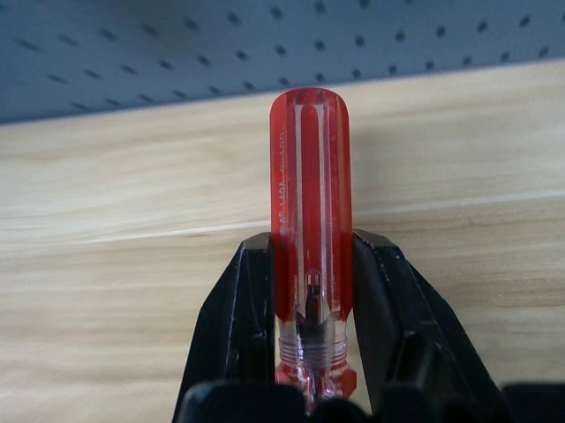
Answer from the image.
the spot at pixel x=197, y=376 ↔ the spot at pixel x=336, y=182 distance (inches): 2.3
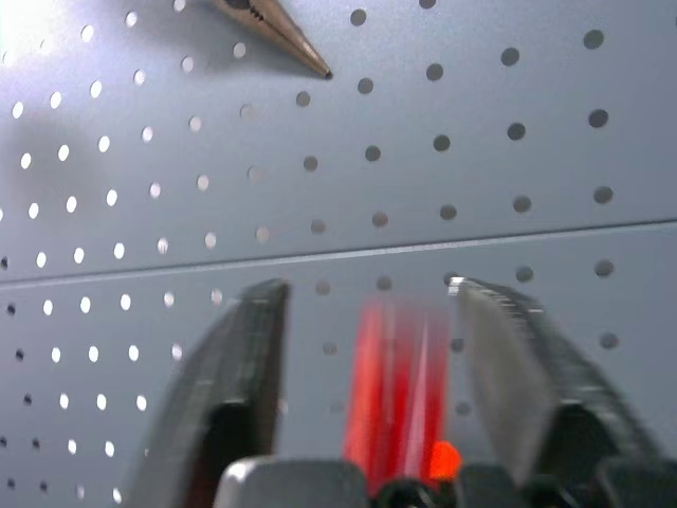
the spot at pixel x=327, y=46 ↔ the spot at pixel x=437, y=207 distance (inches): 3.5
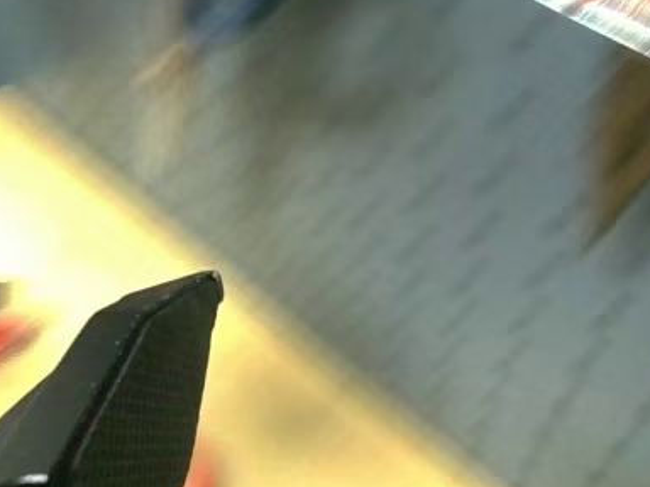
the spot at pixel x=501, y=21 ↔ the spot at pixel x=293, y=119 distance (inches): 4.1
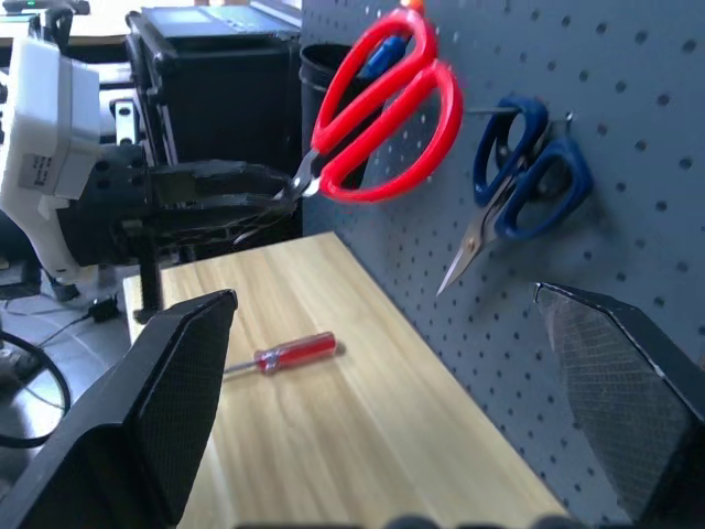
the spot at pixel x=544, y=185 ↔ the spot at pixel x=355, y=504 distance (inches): 10.6
